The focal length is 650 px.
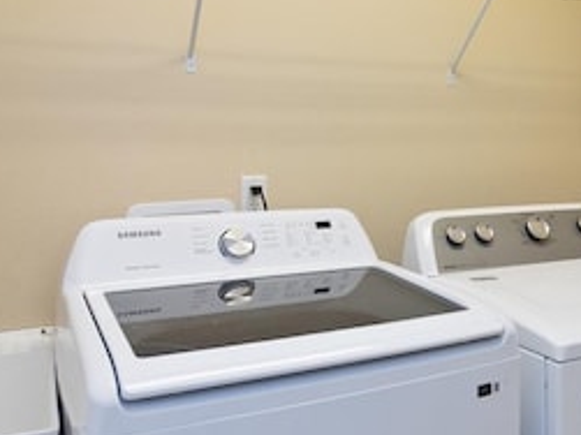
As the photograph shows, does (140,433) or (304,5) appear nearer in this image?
(140,433)

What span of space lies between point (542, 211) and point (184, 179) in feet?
3.37

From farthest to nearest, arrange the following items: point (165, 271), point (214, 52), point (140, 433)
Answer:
point (214, 52) → point (165, 271) → point (140, 433)

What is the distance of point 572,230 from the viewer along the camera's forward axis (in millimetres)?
1846

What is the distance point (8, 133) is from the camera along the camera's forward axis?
1.69 meters

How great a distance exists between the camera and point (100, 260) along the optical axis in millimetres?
1482

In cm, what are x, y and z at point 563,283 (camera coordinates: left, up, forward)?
(-68, -17, 153)

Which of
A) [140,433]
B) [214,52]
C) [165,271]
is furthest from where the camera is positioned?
[214,52]

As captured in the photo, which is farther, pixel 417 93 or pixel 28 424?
pixel 417 93

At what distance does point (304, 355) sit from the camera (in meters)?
1.03

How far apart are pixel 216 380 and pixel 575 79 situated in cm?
180

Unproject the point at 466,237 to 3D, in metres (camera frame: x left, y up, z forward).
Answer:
(-0.49, -0.05, 1.74)

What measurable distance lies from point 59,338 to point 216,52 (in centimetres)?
81

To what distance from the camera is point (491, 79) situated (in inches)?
81.7

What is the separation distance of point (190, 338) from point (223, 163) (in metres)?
0.76

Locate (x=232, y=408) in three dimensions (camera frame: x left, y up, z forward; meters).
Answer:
(0.07, -0.27, 1.00)

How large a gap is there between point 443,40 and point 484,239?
0.69 m

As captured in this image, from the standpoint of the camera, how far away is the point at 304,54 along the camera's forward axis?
188 cm

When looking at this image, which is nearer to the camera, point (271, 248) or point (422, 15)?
point (271, 248)

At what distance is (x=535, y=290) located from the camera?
1.48 m

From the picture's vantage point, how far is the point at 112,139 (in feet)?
5.76

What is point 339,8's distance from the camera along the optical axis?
1899mm

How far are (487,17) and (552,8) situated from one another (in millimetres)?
286
